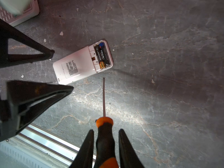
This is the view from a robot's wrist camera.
> From the camera, how far is the remote control near column 84, row 57? Give it in centimeters. Round it. Digits only.
19
> Tell me the distance between the label near column 71, row 69 and the batteries near column 102, row 56. Give it in centimeters. Round it. Digits only.
7
> How long is it, the remote control near column 84, row 57? Give it in centimeters. Round it. Digits only.
13
> Before I pick it up, is the remote control near column 84, row 57 wider than 8 cm? Return a boolean.
false
